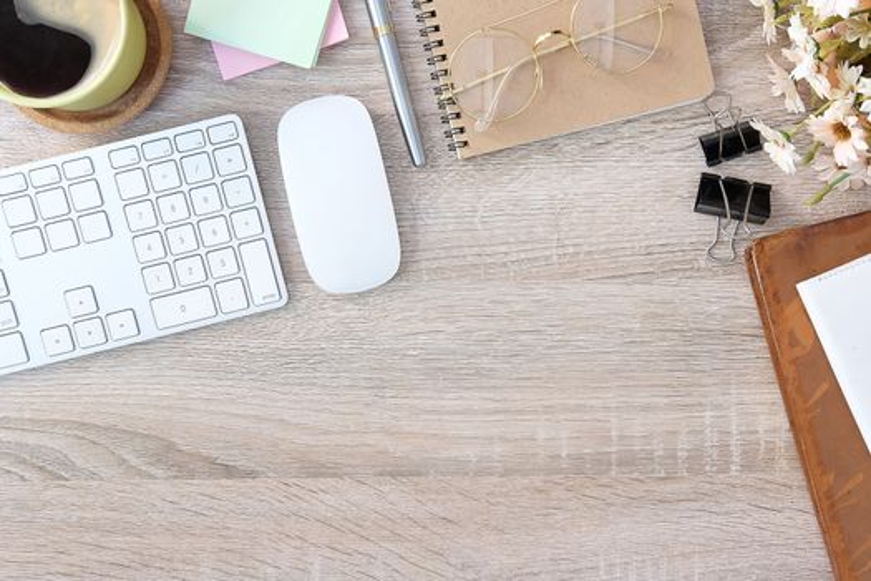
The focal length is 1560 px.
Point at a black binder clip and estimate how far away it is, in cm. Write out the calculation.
Position in the image: (732, 211)
Edge pixels: (724, 264), (737, 180)
Span in pixels = √((737 - 724)² + (264 - 180)²) = 85 px
Actual span ≈ 4.9 cm
Distance = focal length · actual span / span in pixels = 1560 · 4.9 / 85 = 89.9 cm
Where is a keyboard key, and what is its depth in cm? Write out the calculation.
Position in the image: (259, 273)
Edge pixels: (251, 243), (267, 302)
Span in pixels = √((267 - 251)² + (302 - 243)²) = 61 px
Actual span ≈ 3.5 cm
Distance = focal length · actual span / span in pixels = 1560 · 3.5 / 61 = 89.5 cm
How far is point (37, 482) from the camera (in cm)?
89.8
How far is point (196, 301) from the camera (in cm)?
88.3
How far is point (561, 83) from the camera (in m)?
0.893
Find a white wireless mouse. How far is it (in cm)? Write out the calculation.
Position in the image: (339, 195)
Edge pixels: (317, 98), (360, 291)
Span in pixels = √((360 - 317)² + (291 - 98)²) = 198 px
Actual span ≈ 11.1 cm
Distance = focal length · actual span / span in pixels = 1560 · 11.1 / 198 = 87.5 cm
